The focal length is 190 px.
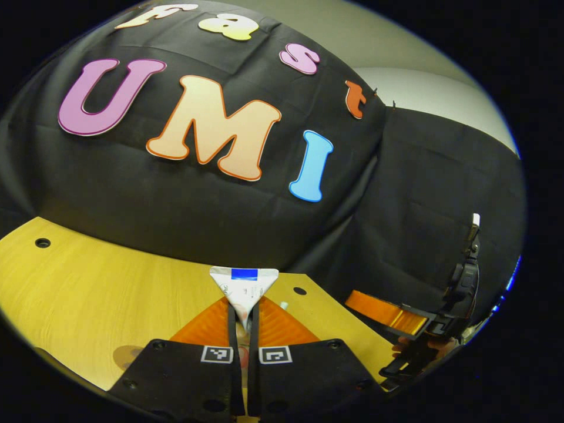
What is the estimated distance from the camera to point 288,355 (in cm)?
6.0

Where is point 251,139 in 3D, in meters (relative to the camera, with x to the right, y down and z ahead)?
(-0.087, -0.252, 0.535)

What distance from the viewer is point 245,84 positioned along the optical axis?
468mm

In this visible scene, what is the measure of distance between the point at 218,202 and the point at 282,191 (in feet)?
0.736

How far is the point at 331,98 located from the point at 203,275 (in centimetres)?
91.8

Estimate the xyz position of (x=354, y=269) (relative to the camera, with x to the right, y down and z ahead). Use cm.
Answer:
(36.5, 31.3, 83.4)

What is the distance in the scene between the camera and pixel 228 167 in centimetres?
52.3

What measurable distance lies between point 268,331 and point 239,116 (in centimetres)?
58.4

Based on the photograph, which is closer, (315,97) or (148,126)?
(148,126)

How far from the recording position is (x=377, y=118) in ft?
2.871

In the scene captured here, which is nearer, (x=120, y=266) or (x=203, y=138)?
(x=120, y=266)

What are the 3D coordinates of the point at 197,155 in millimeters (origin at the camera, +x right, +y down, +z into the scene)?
(-227, -181, 462)

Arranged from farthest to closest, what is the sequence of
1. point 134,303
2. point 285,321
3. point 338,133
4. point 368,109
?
point 368,109, point 338,133, point 134,303, point 285,321

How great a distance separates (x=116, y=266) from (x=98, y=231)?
158 mm

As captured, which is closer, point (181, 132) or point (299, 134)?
point (181, 132)

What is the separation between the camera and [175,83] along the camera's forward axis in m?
0.350

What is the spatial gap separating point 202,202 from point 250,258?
0.973 feet

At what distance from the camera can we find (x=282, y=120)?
0.574 m

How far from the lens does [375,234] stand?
0.827m

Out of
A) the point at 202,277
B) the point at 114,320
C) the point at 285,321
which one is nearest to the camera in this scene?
the point at 285,321

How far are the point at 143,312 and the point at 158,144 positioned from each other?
1.527 ft

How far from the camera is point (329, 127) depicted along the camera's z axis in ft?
2.266

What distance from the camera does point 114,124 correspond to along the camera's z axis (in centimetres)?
29.2
